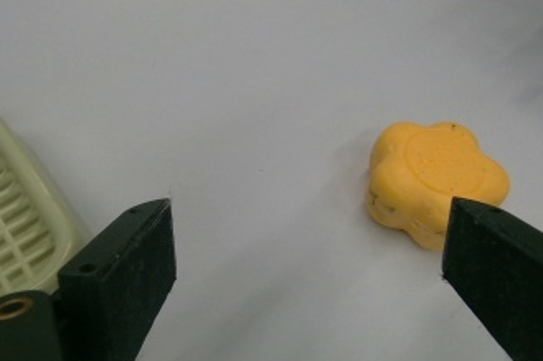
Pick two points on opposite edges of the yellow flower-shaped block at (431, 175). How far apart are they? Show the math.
Physical span ~ 6.1 cm
Edge pixels: (378, 222), (474, 138)
Span in pixels = sqrt((474 - 378)**2 + (222 - 138)**2) = 128 px
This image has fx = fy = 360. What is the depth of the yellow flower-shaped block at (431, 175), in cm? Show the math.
Distance from the camera = focal length * physical span / span in pixels = 360 * 6.1 / 128 = 17.2 cm
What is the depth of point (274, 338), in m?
0.15
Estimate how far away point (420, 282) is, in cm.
16.7
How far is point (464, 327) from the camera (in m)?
0.16
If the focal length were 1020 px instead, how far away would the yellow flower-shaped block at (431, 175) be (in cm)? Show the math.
Distance from the camera = focal length * physical span / span in pixels = 1020 * 6.1 / 128 = 48.6 cm
